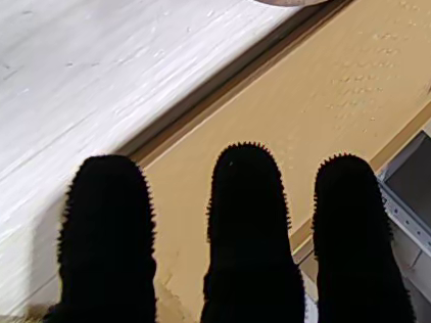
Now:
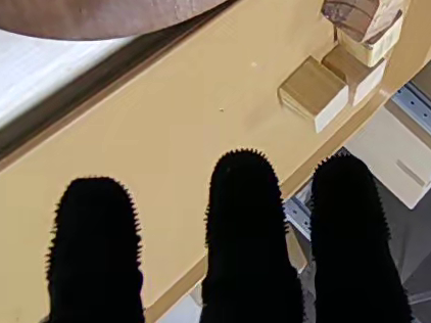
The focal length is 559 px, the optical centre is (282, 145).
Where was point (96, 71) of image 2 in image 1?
[270, 37]
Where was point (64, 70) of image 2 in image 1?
[252, 33]
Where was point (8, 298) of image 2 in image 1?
[172, 240]
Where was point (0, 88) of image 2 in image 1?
[208, 47]
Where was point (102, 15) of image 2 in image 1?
out of view
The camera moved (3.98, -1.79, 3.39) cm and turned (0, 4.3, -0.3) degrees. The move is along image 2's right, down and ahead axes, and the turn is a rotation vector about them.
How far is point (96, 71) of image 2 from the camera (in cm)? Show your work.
Same point in image 1: (270, 37)
Lens distortion: small
Without the rotation = (270, 37) rotated by (0, -4.3, 0.3) degrees = (228, 36)
Disparity in x = 228 - 96 = 132 px
Pixels from centre = 228 - 282 = -54 px
Depth = (focal length · move right - pixels from centre · move ahead) / disparity = (559 · 3.98 - (-54) · 3.39) / 132 = (2224.82 - (-183.06)) / 132 = 2407.88 / 132 = 18.2 cm
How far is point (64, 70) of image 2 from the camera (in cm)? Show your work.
Same point in image 1: (252, 33)
Lens distortion: small
Without the rotation = (252, 33) rotated by (0, -4.3, 0.3) degrees = (210, 32)
Disparity in x = 210 - 64 = 146 px
Pixels from centre = 210 - 282 = -72 px
Depth = (focal length · move right - pixels from centre · move ahead) / disparity = (559 · 3.98 - (-72) · 3.39) / 146 = (2224.82 - (-244.08)) / 146 = 2468.9 / 146 = 16.9 cm
